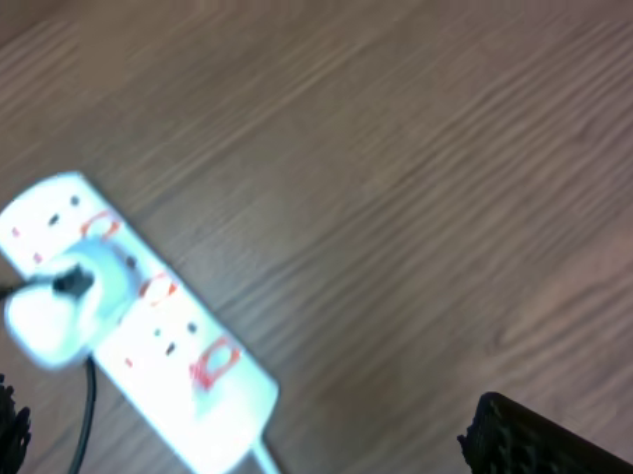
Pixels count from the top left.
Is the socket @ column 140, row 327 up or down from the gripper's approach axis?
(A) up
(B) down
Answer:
B
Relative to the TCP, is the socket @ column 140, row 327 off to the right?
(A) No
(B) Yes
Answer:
A
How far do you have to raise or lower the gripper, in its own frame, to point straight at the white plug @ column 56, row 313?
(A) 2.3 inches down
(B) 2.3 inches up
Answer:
A
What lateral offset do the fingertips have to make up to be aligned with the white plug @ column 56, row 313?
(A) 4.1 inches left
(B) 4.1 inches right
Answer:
A
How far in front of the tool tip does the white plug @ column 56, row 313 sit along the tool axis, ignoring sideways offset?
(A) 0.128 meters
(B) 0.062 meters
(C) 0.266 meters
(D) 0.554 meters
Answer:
A
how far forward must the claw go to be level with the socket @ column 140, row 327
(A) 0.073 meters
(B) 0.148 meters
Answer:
B
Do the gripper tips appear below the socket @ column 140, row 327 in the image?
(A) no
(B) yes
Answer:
B
